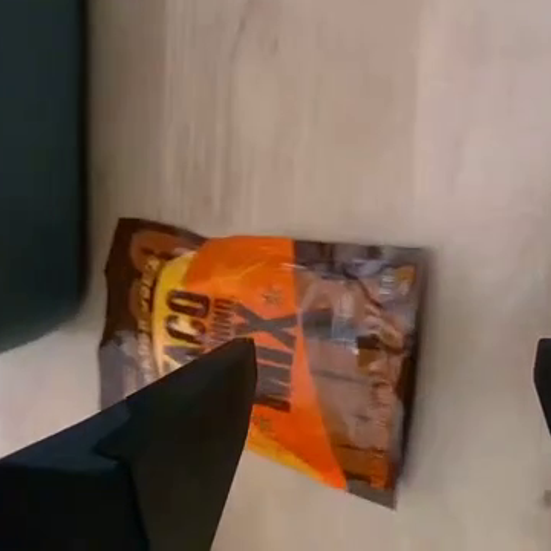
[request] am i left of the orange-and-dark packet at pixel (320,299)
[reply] no
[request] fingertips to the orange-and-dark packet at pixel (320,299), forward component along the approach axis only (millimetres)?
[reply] 39 mm
